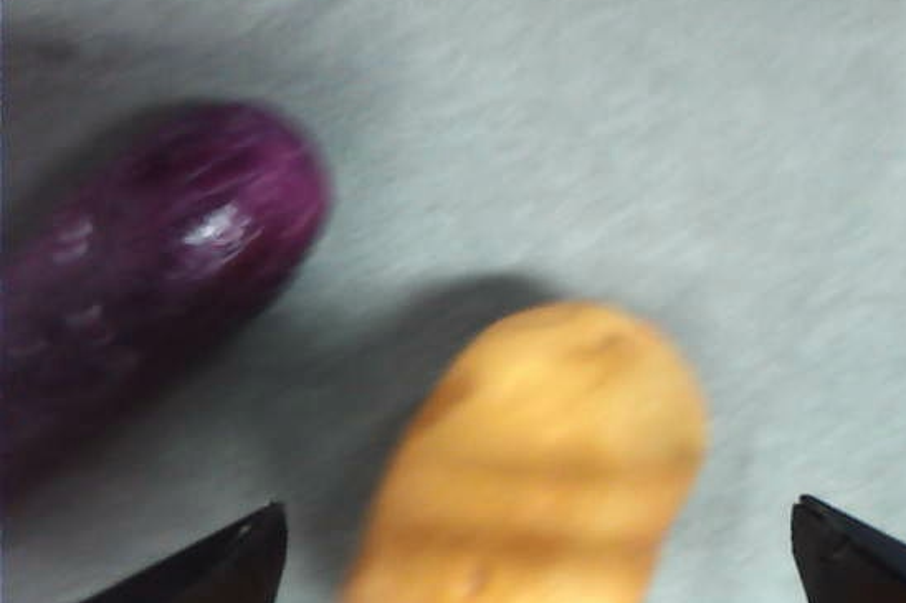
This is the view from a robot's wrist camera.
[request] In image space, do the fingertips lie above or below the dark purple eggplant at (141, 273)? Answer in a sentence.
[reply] In the picture, the fingertips are below the dark purple eggplant at (141, 273).
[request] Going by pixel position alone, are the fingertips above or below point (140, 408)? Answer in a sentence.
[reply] In the image, the fingertips are below point (140, 408).
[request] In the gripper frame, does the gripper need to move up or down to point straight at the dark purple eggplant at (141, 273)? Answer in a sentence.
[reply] It's up.
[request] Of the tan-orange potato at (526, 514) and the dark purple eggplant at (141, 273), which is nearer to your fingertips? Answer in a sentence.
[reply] The answer is the tan-orange potato.
